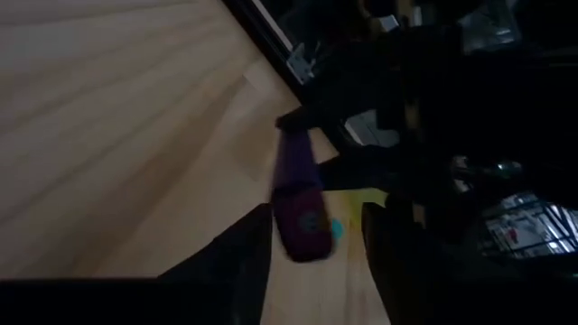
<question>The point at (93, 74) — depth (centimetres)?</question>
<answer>That's 22.0 centimeters.</answer>
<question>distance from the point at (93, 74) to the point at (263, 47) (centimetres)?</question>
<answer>The distance is about 33.4 centimeters.</answer>
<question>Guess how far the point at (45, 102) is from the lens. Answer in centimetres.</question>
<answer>The camera is 18.3 centimeters from the point at (45, 102).</answer>
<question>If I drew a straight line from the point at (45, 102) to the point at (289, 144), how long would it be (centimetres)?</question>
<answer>~17.0 centimeters</answer>
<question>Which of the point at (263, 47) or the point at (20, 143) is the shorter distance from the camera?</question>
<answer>That's the point at (20, 143).</answer>
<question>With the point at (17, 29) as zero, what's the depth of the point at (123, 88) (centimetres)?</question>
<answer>Roughly 4.7 centimeters.</answer>
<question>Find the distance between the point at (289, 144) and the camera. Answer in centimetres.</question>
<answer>Looks like 11.9 centimeters.</answer>
